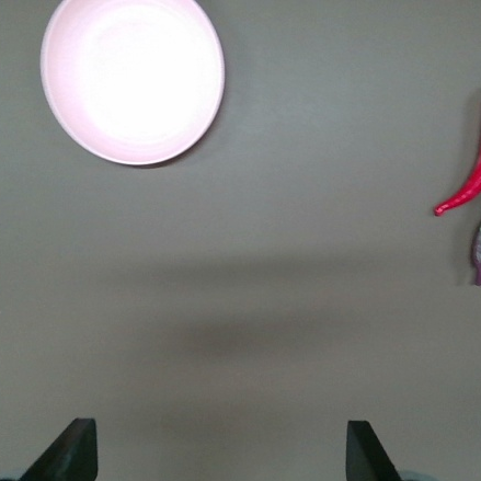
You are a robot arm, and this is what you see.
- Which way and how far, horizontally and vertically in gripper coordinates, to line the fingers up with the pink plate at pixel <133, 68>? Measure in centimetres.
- left 12.3 centimetres / up 26.0 centimetres
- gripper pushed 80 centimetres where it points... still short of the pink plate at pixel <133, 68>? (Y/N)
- N
